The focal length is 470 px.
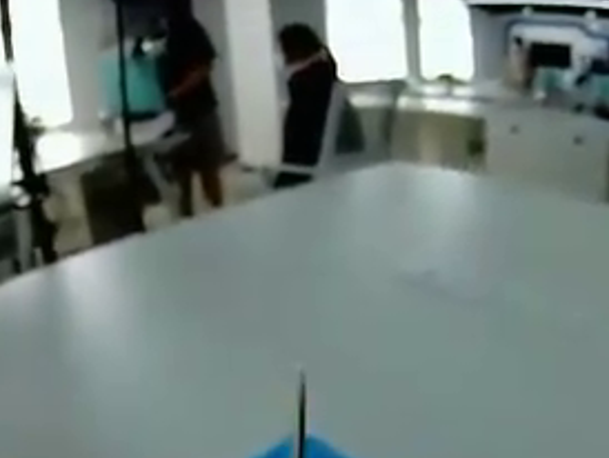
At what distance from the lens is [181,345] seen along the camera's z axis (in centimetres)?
46.1

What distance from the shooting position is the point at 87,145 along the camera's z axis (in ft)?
7.558

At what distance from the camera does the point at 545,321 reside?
0.466m

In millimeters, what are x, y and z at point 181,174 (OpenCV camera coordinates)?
(-651, -298, 2447)

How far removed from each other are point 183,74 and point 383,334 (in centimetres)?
211.8

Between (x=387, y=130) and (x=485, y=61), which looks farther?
(x=485, y=61)

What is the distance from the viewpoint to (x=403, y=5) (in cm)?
464.3

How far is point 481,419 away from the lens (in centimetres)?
33.6

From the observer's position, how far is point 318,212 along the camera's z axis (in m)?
0.849

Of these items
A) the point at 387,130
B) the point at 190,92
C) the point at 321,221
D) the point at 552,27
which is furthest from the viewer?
the point at 552,27

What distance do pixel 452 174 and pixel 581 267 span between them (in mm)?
535

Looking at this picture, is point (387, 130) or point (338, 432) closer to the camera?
point (338, 432)

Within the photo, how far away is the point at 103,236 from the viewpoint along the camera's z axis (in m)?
2.508

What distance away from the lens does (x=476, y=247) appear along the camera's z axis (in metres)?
0.663

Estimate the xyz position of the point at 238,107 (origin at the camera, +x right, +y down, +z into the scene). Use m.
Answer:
(-0.569, -1.079, 4.064)

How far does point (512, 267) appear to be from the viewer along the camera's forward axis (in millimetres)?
596

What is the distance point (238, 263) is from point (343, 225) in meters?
0.207

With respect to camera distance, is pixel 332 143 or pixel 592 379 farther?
pixel 332 143

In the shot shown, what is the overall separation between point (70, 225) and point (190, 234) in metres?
2.154

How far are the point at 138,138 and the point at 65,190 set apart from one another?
81.7 centimetres

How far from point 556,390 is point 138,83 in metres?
1.877

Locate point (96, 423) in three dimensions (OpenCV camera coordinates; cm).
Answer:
(-17.7, 16.1, 34.8)

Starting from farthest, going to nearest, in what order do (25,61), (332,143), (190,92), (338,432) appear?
(25,61), (190,92), (332,143), (338,432)
